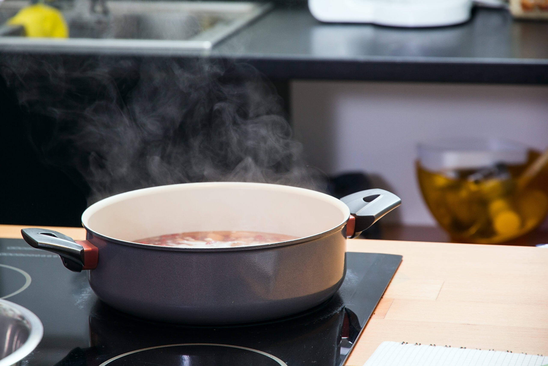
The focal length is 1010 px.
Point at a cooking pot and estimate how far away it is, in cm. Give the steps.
Pixel: (216, 267)
Edge pixels: (32, 245), (399, 201)
Size in the image = √((399 - 32)² + (245 - 201)²) = 370 px
True size ≈ 37.5 cm
Distance = focal length × true size / size in the image = 1010 × 37.5 / 370 = 102.4 cm
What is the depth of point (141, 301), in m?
1.003
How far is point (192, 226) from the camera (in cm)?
121.6
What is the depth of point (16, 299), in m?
1.087
